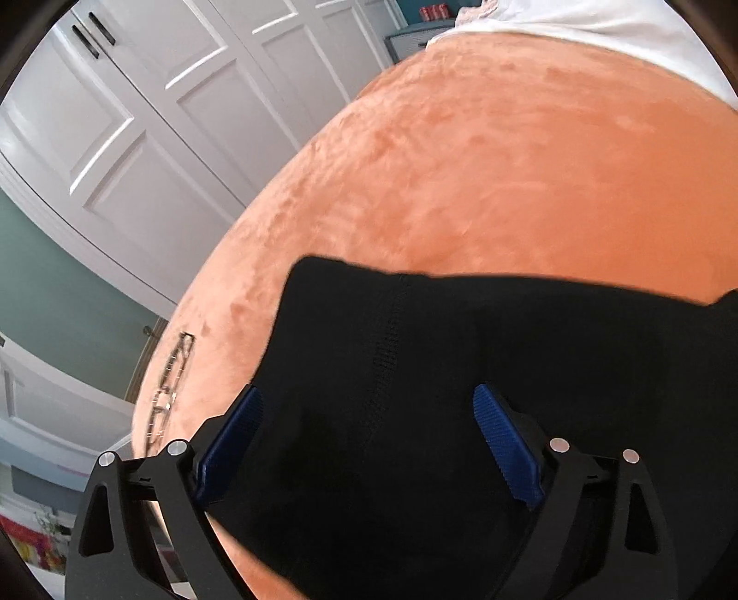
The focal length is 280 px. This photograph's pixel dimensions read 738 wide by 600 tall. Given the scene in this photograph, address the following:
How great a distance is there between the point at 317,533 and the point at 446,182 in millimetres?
244

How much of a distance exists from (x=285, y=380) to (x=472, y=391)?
0.335ft

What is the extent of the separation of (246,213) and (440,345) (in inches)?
10.59

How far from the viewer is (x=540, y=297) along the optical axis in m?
0.129

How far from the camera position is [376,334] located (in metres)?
0.148

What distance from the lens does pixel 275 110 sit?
2.571 feet

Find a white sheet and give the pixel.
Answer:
(599, 27)

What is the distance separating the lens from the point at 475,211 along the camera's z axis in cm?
17.7

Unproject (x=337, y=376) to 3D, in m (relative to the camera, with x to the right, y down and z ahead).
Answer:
(-0.018, 0.035, 0.146)

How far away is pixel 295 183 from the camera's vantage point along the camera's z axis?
0.279 m

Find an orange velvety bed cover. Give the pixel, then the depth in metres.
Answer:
(507, 161), 0.191 metres

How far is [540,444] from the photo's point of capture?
70mm

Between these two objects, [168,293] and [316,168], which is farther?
[168,293]

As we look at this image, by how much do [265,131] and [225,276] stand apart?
831 millimetres

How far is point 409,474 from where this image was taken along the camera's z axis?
11.4 centimetres

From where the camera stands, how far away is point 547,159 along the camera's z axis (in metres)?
0.178

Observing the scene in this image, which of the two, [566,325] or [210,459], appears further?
[566,325]

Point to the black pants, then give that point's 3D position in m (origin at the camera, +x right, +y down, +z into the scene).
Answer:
(415, 369), at (0.021, 0.029, 0.136)

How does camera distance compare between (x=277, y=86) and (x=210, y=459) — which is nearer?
(x=210, y=459)

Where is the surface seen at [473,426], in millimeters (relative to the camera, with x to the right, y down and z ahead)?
(46, 53, 116)
